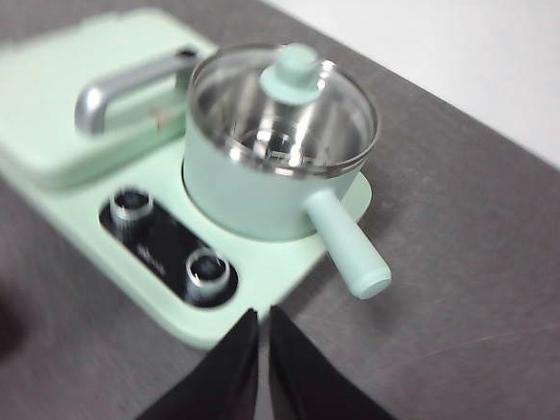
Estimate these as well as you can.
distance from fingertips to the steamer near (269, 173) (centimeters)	19.6
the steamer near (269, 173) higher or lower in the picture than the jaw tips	higher
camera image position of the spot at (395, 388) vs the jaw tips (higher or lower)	lower
